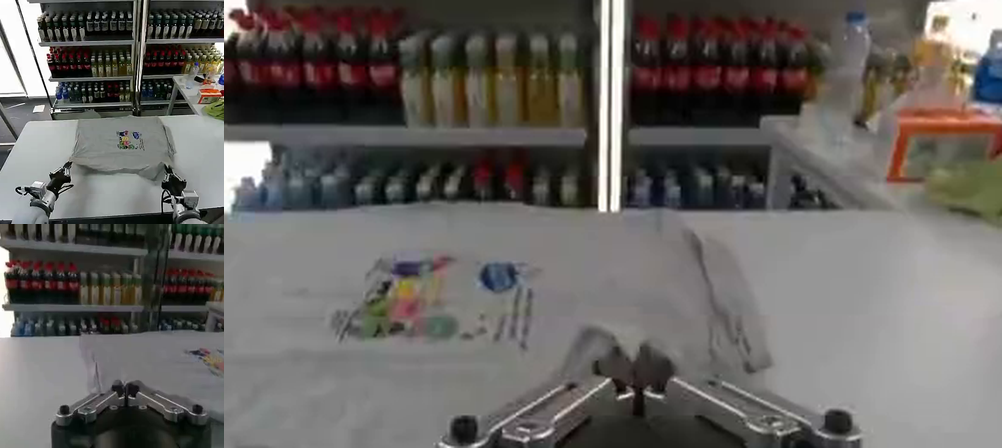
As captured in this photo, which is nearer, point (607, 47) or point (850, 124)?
point (850, 124)

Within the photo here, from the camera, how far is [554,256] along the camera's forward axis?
21.40 inches

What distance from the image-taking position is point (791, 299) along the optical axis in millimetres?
478

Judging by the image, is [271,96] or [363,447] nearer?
[363,447]

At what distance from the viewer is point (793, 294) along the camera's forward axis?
1.602 feet

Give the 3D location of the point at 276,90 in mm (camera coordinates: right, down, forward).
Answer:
(-764, -303, 1300)

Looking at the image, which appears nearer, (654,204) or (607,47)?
(607,47)

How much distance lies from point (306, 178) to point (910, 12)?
5.586 ft

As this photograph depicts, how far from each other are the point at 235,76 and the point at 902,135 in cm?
136.6

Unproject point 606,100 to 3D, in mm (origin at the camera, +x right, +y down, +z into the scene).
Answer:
(-14, -266, 1243)

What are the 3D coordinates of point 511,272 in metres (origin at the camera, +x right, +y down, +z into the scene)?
(-0.091, 0.044, 0.510)

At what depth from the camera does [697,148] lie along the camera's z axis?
62.79 inches

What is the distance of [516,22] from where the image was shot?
63.48 inches

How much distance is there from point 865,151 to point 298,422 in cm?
92.1

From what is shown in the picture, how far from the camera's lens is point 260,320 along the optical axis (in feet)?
1.406

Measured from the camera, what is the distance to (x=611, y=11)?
46.33 inches

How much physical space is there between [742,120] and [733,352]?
107.3cm

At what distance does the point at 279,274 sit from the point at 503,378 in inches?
10.36

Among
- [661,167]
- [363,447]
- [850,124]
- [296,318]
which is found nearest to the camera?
[363,447]

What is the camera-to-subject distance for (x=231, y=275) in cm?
49.3

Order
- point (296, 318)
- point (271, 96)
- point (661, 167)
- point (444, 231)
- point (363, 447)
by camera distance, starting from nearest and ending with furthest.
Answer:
point (363, 447) → point (296, 318) → point (444, 231) → point (271, 96) → point (661, 167)

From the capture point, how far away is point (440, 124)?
134.6cm

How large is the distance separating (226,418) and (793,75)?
130.7 centimetres
